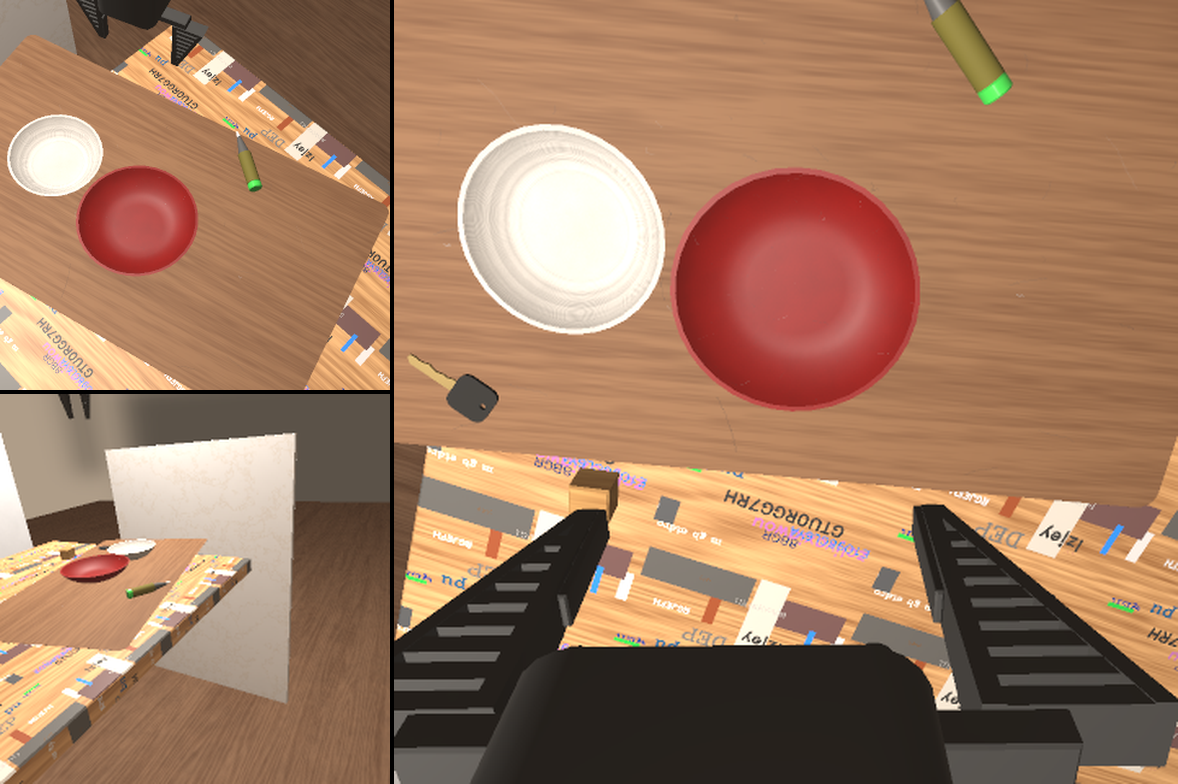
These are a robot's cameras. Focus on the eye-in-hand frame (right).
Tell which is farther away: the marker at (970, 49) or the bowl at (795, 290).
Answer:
bowl
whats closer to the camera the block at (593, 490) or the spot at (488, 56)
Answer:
spot at (488, 56)
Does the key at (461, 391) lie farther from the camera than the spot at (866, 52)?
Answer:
yes
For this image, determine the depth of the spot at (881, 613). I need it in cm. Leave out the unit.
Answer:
52.4
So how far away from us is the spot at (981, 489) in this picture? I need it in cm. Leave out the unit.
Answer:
47.9
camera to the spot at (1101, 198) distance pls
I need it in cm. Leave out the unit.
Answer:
40.1
